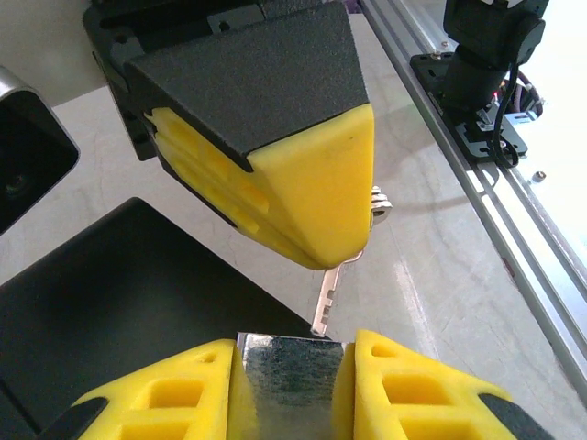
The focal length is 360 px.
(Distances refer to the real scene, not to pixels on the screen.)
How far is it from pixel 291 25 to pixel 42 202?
370 millimetres

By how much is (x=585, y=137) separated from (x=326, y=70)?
48.6 cm

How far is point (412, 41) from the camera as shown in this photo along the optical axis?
538 mm

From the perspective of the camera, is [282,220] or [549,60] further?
[549,60]

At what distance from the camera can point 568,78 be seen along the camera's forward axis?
491 mm

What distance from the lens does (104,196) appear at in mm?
365

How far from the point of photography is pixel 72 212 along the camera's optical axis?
0.354m

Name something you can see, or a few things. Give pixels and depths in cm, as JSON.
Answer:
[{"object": "padlock", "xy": [292, 367], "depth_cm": 8.2}, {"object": "key", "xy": [330, 291], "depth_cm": 9.6}]

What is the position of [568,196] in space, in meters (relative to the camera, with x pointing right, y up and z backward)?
(0.293, 0.026, -0.372)

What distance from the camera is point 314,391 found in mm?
80

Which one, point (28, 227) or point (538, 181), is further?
point (538, 181)

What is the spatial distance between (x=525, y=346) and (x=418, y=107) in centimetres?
29.5

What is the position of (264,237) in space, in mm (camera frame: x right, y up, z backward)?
(-7, -5, -110)

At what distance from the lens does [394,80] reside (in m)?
0.482

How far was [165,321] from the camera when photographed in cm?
11.7

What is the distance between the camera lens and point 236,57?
8.2cm

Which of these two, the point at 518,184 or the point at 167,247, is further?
the point at 518,184

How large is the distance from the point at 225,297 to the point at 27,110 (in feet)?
0.256
